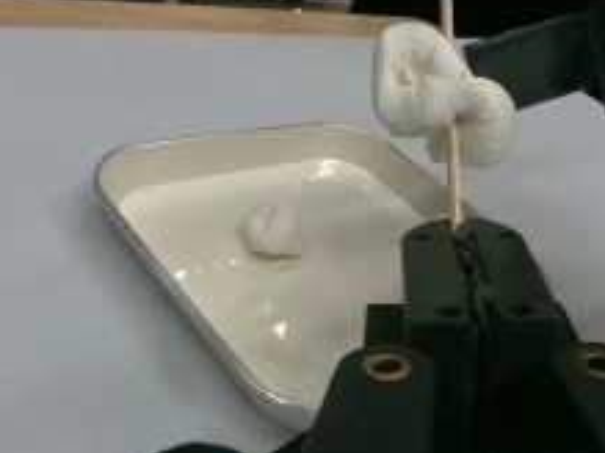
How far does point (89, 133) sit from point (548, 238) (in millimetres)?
235

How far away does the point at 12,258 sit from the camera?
220mm

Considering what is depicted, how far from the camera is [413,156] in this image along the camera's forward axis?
1.158ft

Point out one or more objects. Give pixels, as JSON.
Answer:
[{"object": "skewer", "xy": [457, 180]}]

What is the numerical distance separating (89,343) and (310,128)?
0.16m

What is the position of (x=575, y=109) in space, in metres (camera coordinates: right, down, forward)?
(0.243, -0.105, 0.507)

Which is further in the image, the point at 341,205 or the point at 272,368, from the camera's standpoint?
the point at 341,205

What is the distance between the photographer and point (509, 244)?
9.7 centimetres

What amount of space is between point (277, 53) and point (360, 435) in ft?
1.29

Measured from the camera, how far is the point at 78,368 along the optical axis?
18.9 centimetres

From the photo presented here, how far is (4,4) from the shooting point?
0.43 metres

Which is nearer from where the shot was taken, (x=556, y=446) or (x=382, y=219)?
(x=556, y=446)

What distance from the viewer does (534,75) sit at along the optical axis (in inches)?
7.56

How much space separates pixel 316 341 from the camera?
8.41 inches

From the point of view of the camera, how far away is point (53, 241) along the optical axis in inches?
9.08

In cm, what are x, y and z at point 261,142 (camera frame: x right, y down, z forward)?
(-1.8, -4.0, 29.3)

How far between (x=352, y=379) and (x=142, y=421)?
0.12 metres

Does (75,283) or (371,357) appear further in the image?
(75,283)
